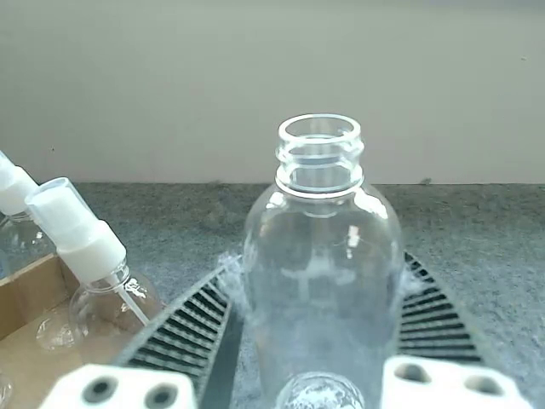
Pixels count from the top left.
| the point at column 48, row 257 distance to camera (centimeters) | 26.4 |
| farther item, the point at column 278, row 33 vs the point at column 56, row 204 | point at column 278, row 33 |
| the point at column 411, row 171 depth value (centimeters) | 48.2 |
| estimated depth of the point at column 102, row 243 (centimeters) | 15.9 |
